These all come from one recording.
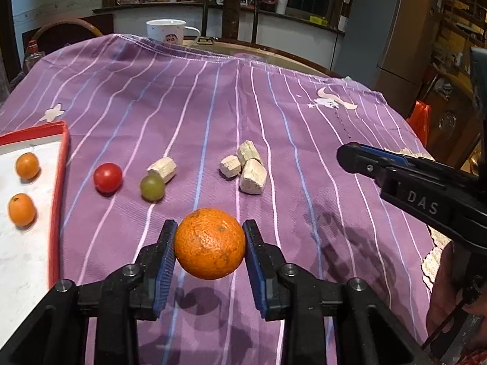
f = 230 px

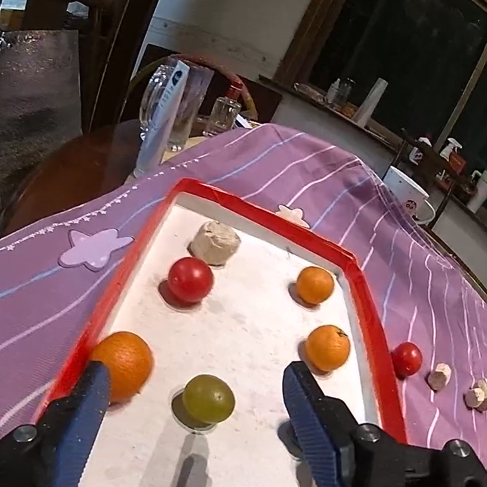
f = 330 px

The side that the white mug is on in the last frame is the right.
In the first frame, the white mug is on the left.
